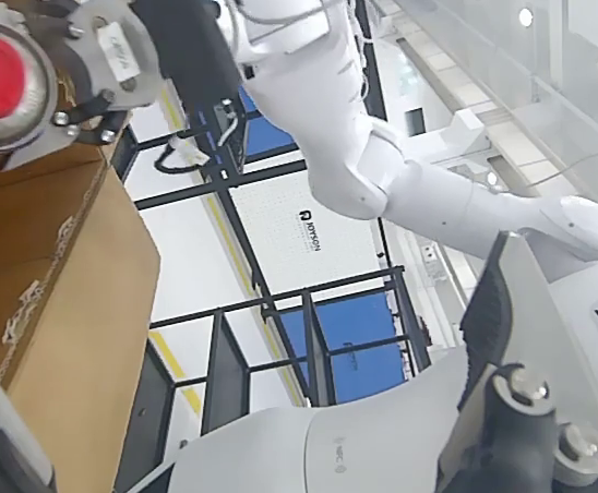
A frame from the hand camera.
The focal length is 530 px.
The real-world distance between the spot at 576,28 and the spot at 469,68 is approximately 1.4 m.
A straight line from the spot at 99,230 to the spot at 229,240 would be 3.2 m long.
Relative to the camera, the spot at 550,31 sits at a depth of 5.5 m.
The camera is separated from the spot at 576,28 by 5.2 m.
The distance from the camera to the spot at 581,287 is 0.5 m.
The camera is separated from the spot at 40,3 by 0.3 m.
